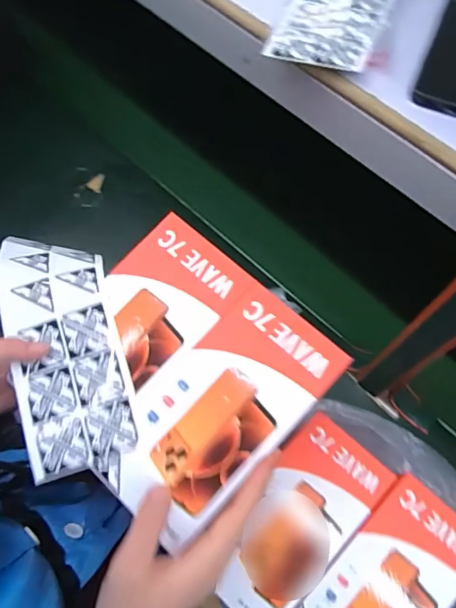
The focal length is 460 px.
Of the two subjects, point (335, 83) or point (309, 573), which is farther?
point (335, 83)

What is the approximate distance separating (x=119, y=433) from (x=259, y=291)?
14.4 cm

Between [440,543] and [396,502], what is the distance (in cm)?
4.8

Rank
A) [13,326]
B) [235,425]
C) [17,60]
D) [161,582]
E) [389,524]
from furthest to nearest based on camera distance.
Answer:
[17,60], [389,524], [13,326], [235,425], [161,582]

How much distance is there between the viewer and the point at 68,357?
0.339m

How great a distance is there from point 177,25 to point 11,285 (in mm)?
343

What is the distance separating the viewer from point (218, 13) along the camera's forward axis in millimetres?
471

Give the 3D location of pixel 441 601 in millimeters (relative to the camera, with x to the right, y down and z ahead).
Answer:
(178, 250, 361)

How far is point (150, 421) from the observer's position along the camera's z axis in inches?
12.52

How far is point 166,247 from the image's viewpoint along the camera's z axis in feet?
1.194

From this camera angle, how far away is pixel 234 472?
0.992ft

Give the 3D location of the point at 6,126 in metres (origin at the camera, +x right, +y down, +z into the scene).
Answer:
(-0.412, -0.325, 0.885)

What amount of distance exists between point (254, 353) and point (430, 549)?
0.239 meters

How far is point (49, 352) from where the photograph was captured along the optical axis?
1.119 feet

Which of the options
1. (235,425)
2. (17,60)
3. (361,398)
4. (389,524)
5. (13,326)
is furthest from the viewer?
(17,60)

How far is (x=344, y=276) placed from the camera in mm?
809

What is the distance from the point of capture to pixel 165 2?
1.697ft

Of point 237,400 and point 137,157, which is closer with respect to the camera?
point 237,400

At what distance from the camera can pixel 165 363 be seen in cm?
33.2

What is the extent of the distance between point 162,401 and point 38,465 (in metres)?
0.099

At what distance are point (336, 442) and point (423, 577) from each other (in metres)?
0.130

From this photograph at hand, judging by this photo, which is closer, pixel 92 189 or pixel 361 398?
pixel 361 398

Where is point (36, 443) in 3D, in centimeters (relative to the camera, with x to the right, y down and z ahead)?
(-13.7, 10.1, 31.8)
